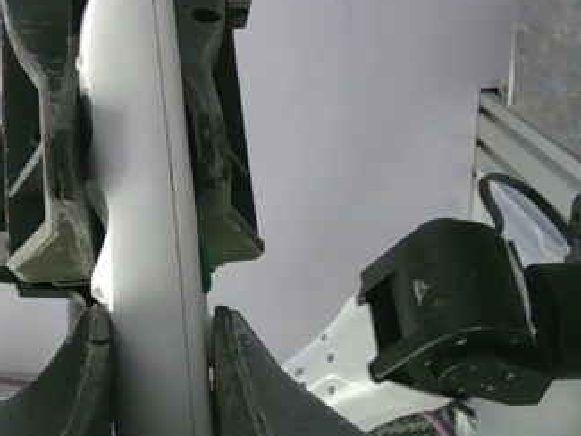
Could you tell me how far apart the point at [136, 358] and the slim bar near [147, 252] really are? Around 1.8 cm.
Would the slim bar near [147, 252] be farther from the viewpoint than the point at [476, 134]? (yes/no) No.
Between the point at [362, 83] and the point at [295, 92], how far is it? Around 5.7 cm.
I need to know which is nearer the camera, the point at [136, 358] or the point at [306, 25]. The point at [136, 358].
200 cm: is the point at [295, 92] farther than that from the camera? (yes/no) No.
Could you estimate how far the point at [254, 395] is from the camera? Around 9.8 cm.
